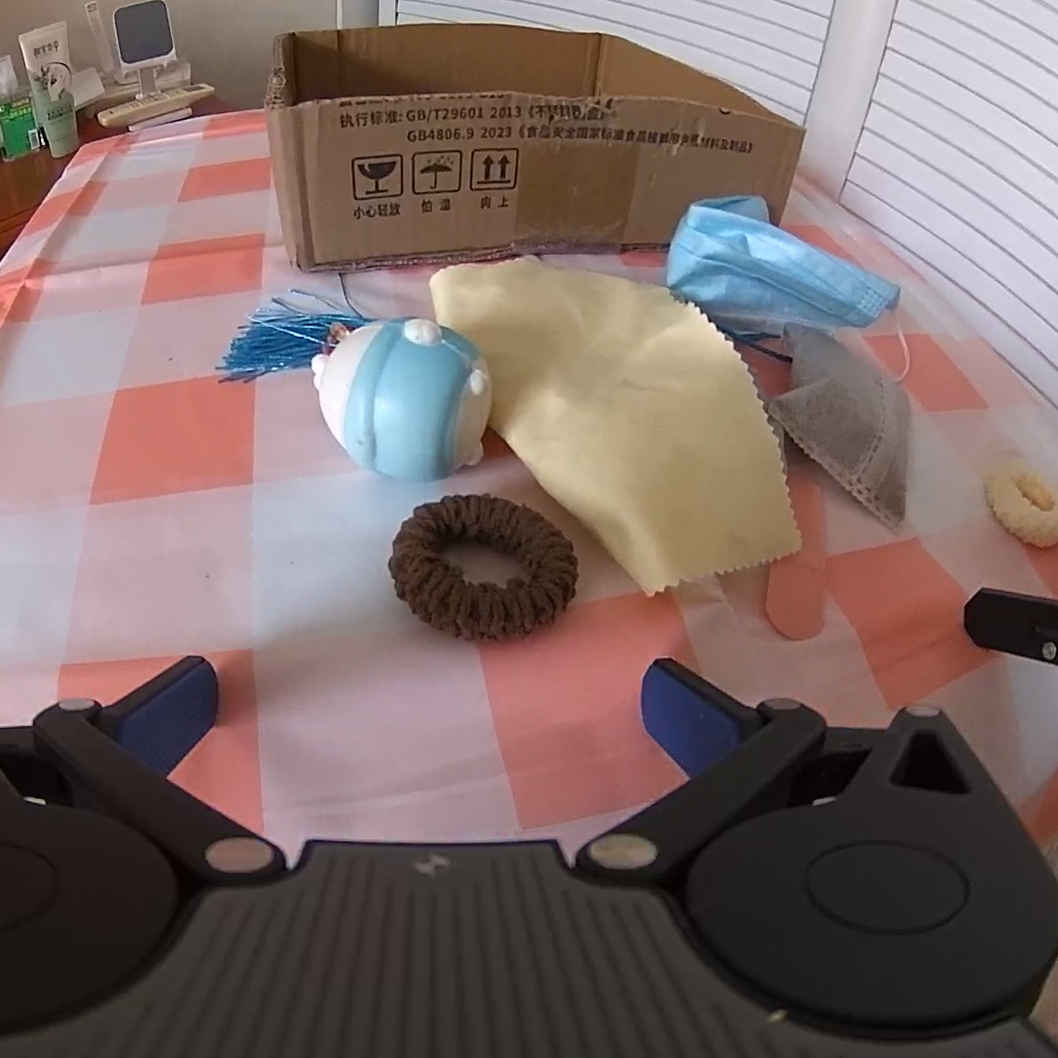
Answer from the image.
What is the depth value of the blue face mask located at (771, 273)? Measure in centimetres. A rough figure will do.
21 centimetres

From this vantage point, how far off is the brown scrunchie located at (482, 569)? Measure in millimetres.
166 millimetres

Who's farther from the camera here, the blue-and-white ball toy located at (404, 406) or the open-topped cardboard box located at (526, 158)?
the open-topped cardboard box

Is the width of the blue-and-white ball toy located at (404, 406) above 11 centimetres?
no

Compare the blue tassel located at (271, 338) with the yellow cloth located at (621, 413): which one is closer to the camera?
the yellow cloth

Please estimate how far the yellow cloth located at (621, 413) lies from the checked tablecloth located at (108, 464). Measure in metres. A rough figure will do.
0.16 metres

